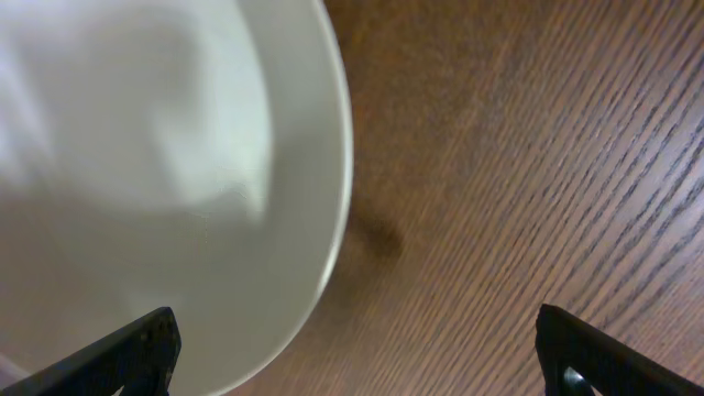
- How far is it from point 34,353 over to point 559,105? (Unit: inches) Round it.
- 9 inches.
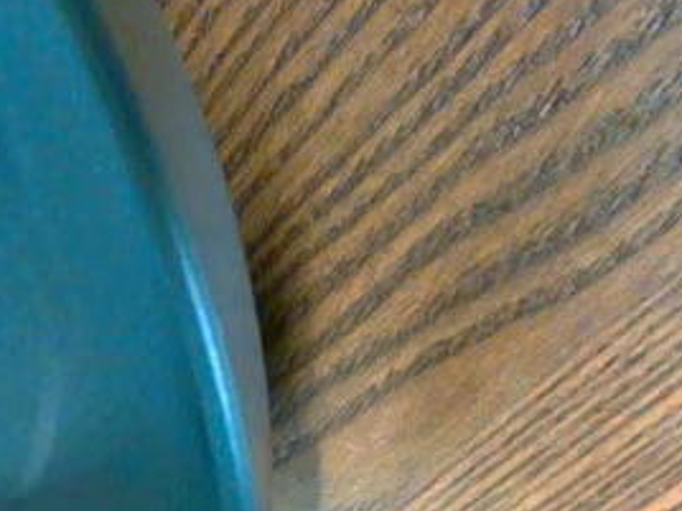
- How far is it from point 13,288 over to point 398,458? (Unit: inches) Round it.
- 2 inches.
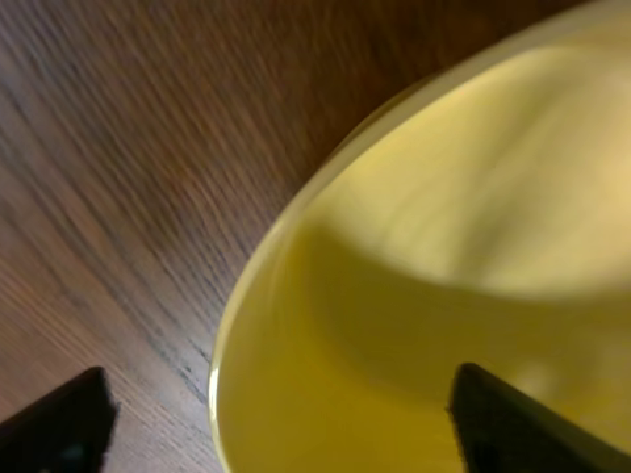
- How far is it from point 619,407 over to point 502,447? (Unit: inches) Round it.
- 2 inches.
